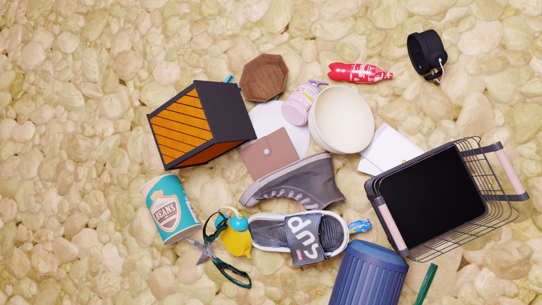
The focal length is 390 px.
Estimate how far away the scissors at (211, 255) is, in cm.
90.3
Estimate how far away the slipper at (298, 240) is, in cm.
82.4
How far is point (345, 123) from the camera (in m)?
0.804
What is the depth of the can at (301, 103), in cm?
87.5
